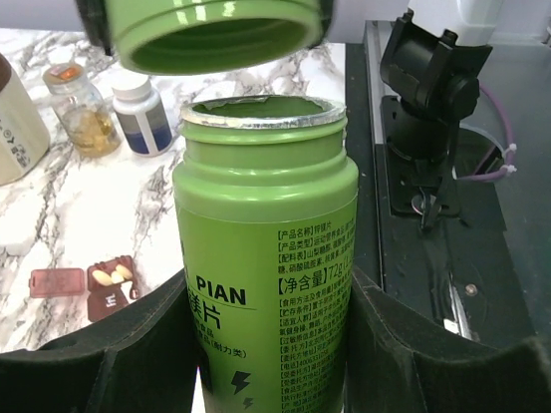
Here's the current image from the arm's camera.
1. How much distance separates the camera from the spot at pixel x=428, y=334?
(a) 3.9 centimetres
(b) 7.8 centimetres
b
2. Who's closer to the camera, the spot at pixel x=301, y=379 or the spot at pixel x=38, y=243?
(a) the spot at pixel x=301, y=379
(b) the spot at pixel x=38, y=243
a
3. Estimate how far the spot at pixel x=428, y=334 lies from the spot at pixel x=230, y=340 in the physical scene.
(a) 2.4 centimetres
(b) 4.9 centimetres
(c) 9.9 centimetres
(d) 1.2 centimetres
b
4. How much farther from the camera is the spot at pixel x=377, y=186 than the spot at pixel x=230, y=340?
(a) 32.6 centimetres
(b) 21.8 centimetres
a
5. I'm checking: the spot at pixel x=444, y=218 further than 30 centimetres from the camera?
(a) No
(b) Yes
b
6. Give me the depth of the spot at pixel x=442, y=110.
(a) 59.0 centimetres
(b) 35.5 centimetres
b
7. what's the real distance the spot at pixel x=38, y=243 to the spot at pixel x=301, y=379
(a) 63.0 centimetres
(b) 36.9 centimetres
b
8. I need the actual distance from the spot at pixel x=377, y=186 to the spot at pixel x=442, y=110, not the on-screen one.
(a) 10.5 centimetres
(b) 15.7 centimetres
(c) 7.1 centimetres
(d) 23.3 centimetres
a
